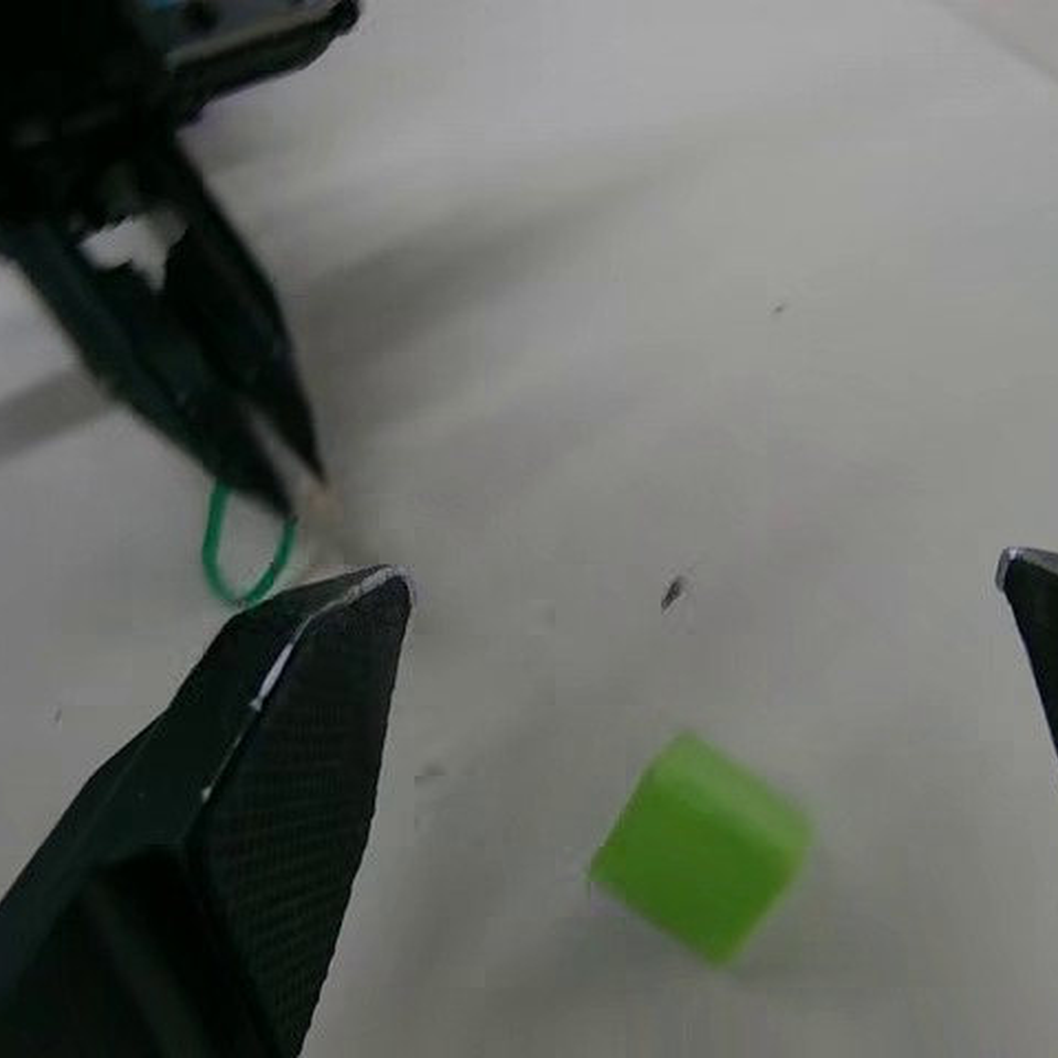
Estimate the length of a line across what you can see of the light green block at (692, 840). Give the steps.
True size: about 2.7 cm
Endpoints: (629, 798), (779, 899)
Size in pixels = sqrt((779 - 629)^2 + (899 - 798)^2) = 181 px
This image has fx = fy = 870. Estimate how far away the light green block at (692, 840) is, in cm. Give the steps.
Distance = focal length * true size / size in pixels = 870 * 2.7 / 181 = 13.0 cm
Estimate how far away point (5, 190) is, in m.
0.14
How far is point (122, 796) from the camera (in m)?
0.06
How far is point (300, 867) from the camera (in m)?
0.07
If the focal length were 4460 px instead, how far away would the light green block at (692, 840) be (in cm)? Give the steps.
Distance = focal length * true size / size in pixels = 4460 * 2.7 / 181 = 66.5 cm
